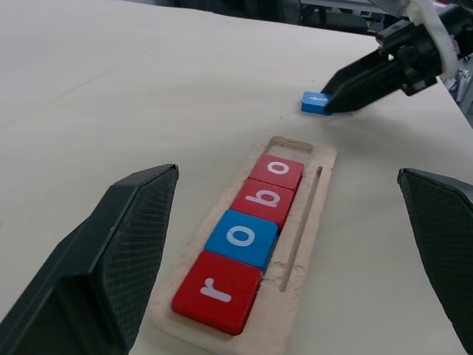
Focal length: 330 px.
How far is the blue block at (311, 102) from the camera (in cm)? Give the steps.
Real span ~ 2.3 cm
Opposite edges: (302, 101), (327, 104)
Span in the image = sqrt((327 - 302)**2 + (104 - 101)**2) = 25 px
Depth = focal length * real span / span in the image = 330 * 2.3 / 25 = 30.4 cm
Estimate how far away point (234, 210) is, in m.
0.18
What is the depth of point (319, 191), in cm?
21.0
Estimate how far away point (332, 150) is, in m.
0.26
